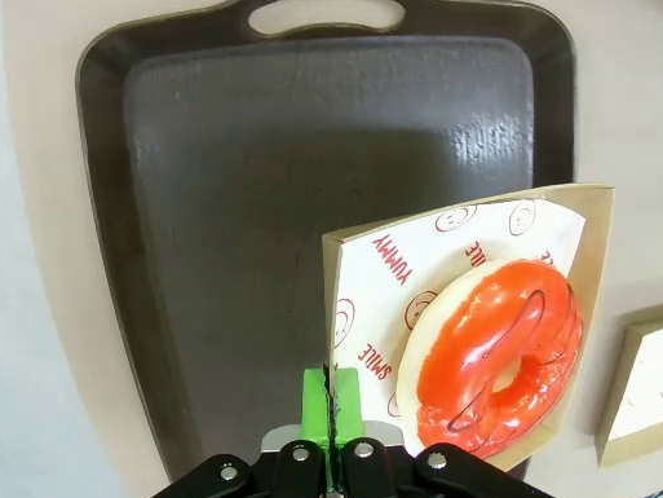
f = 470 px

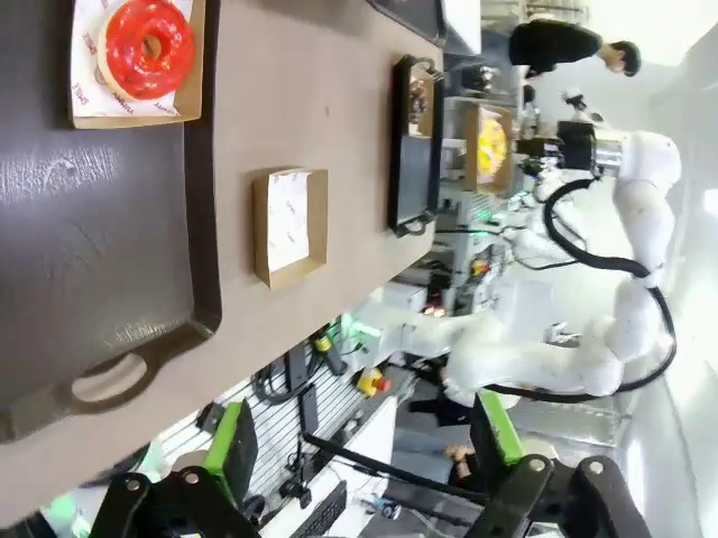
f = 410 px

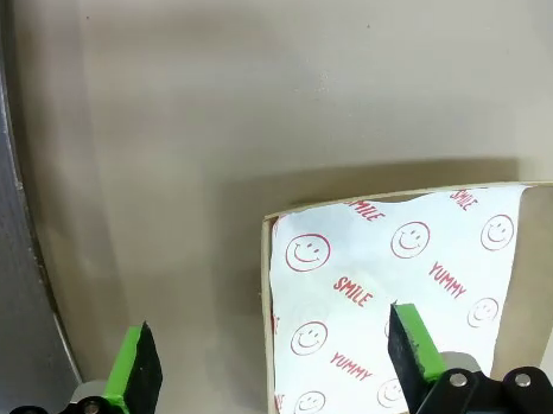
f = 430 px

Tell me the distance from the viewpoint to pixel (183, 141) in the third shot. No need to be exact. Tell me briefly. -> It's roughly 0.16 m from the lens.
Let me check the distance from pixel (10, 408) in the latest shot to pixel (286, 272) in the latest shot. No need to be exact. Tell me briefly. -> ~0.18 m
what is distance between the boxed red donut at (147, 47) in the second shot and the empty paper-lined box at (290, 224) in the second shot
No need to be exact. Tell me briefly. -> I'd say 0.32 m.
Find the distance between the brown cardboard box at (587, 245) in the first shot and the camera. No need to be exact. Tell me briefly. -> I'd estimate 0.19 m.
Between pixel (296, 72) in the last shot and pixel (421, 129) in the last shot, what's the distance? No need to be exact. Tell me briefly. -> My estimate is 0.06 m.
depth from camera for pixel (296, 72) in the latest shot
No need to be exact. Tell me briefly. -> I'd estimate 0.15 m.
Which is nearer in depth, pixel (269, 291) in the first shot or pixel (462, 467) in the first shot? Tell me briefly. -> Pixel (462, 467) in the first shot is closer.
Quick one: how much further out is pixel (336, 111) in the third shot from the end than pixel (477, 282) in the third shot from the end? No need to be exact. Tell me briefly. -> by 0.10 m
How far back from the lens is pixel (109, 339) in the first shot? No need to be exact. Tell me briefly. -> Estimated at 0.31 m.
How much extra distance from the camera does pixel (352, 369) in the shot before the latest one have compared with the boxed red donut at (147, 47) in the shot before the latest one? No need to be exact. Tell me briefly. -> Looks like 0.88 m.
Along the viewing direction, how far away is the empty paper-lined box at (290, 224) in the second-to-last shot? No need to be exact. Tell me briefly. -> 0.55 m or so.
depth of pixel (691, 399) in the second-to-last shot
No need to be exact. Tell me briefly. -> 2.17 m, roughly.
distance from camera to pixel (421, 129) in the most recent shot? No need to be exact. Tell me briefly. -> Estimated at 0.16 m.
